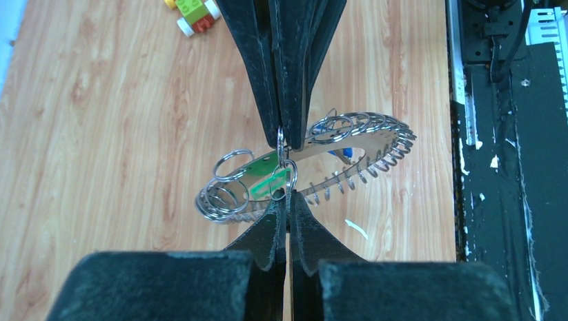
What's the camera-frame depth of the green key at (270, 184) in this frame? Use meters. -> 0.145 meters, roughly.
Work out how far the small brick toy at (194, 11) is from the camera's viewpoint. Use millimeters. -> 422 millimeters.
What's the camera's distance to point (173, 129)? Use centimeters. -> It's roughly 43.5 centimeters from the lens.
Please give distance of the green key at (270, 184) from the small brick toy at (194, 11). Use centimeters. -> About 37.5 centimeters, straight-line.
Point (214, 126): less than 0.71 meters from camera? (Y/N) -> Y
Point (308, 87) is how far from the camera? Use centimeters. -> Roughly 12.4 centimeters from the viewpoint.
